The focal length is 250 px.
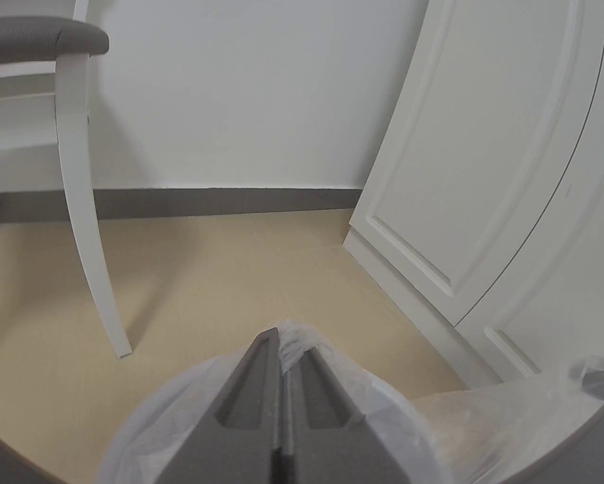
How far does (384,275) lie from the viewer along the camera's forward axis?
2.163ft

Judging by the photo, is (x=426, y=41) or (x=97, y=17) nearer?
(x=97, y=17)

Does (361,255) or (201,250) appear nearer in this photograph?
(201,250)

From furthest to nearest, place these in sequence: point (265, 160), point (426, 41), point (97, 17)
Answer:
point (265, 160), point (426, 41), point (97, 17)

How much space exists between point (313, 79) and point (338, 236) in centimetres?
50.0

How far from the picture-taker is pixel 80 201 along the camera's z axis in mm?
166

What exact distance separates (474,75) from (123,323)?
81.7 centimetres

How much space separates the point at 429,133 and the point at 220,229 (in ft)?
1.936

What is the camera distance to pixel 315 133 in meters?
0.712

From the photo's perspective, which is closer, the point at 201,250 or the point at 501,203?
the point at 501,203

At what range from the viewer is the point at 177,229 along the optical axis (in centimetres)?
61.0

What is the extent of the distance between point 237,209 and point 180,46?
485mm

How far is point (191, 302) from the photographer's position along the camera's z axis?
458mm

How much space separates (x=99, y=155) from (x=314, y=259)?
0.619 metres

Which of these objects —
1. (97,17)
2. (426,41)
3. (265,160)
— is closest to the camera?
(97,17)

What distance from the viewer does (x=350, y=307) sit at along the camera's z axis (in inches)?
23.03

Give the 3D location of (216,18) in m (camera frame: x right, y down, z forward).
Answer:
(-0.180, -0.481, 0.376)

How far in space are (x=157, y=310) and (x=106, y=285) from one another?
203 mm

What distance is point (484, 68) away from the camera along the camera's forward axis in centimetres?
34.0

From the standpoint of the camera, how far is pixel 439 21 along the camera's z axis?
374 mm

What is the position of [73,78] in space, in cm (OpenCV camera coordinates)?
(-16.5, -11.3, 10.5)

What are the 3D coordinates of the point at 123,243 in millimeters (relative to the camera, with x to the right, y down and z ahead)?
(-427, 16, 501)

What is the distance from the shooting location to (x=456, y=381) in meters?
0.480
